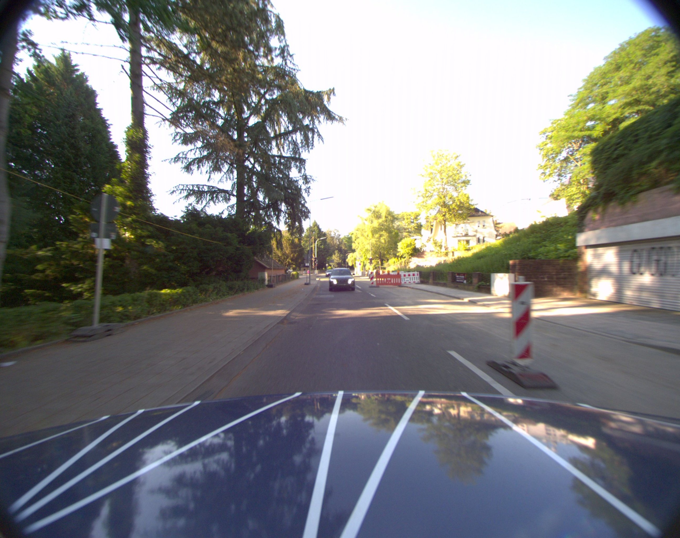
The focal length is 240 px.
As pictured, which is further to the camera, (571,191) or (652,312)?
(571,191)

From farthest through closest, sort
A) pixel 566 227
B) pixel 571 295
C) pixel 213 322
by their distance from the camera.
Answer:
pixel 566 227
pixel 571 295
pixel 213 322

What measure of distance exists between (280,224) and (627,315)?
2052cm

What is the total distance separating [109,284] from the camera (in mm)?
8588

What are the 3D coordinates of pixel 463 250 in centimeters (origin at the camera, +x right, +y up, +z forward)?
(1989, 346, 3880)

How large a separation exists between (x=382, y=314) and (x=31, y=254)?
10981 mm

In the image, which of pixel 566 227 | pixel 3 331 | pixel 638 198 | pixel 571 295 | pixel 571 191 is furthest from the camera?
pixel 571 191

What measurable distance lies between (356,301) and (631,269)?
32.0ft

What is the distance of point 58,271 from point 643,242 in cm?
1914

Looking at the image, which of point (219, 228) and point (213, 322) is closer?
point (213, 322)

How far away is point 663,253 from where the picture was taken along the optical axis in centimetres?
701

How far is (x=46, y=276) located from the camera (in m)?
9.20

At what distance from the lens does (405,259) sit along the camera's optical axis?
1652 inches

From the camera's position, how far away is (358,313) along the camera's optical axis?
8.73m

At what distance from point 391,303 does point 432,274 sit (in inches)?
385

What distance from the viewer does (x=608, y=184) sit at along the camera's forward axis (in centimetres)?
868

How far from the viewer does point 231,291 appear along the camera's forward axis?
494 inches

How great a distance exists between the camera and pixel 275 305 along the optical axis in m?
10.5

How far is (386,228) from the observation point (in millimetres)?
48952

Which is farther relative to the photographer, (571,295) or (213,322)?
(571,295)

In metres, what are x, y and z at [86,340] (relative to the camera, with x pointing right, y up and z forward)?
(-4.93, -1.34, 4.62)

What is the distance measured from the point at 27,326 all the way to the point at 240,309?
534 centimetres

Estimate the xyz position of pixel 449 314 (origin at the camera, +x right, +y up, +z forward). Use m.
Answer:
(3.72, -1.45, 8.20)
